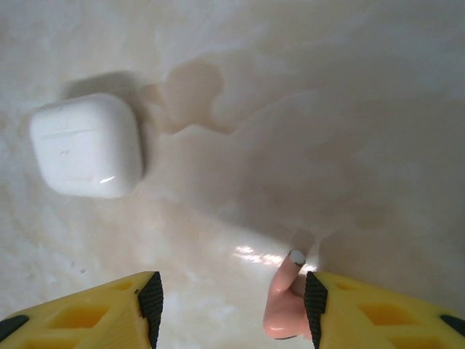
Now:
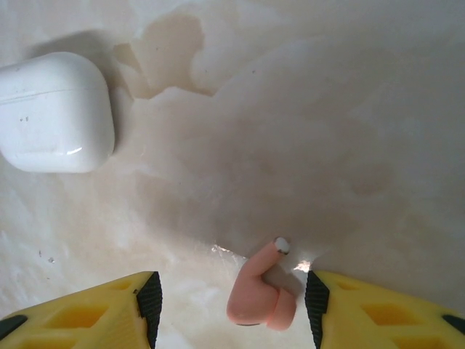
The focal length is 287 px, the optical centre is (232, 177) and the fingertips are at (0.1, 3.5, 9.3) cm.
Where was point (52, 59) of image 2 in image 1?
[91, 102]
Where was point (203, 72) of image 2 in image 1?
[221, 113]
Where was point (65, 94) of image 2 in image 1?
[101, 133]
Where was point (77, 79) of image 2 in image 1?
[112, 120]
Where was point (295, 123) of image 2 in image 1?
[303, 162]
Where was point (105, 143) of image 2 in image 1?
[134, 172]
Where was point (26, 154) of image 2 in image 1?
[64, 181]
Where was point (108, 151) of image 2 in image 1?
[136, 179]
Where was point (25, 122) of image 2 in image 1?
[65, 155]
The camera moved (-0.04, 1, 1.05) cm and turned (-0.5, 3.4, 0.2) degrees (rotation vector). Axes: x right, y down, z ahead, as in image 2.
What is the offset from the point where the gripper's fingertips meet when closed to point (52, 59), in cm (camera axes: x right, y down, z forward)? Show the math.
Same point in image 1: (91, 102)
Lens distortion: small
Without the rotation = (91, 102) rotated by (0.5, -3.4, -0.2) degrees = (69, 97)
Shift in y = 97 − 59 = 38 px
Pixels from centre = 97 − 177 = -80 px
Depth = (focal length × move down − pixels from centre × move ahead) ÷ shift = (287 × 1 − (-80) × 1.05) ÷ 38 = (287 − (-84)) ÷ 38 = 371 ÷ 38 = 9.8 cm
Right of the camera = (x − centre x) × depth ÷ focal length = (52 − 232) × 9.8 ÷ 287 = -6.1 cm
Down from the camera = (y − centre y) × depth ÷ focal length = (59 − 177) × 9.8 ÷ 287 = -4.0 cm
From the fingertips = (right, down, depth) − fingertips = (-6.1, -4.0, 9.8) − (0.1, 3.5, 9.3) = (-6.2, -7.5, 0.5) cm
Between the fingers? no
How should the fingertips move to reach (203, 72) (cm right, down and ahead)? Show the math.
Same point in image 1: (221, 113)
Lens distortion: small
Without the rotation = (221, 113) rotated by (0.5, -3.4, -0.2) degrees = (204, 110)
Shift in y = 110 − 72 = 38 px
Pixels from centre = 110 − 177 = -67 px
Depth = (focal length × move down − pixels from centre × move ahead) ÷ shift = (287 × 1 − (-67) × 1.05) ÷ 38 = (287 − (-70.35)) ÷ 38 = 357.35 ÷ 38 = 9.4 cm
Right of the camera = (x − centre x) × depth ÷ focal length = (203 − 232) × 9.4 ÷ 287 = -0.9 cm
Down from the camera = (y − centre y) × depth ÷ focal length = (72 − 177) × 9.4 ÷ 287 = -3.4 cm
From the fingertips = (right, down, depth) − fingertips = (-0.9, -3.4, 9.4) − (0.1, 3.5, 9.3) = (-1.0, -6.9, 0.1) cm
Between the fingers? no
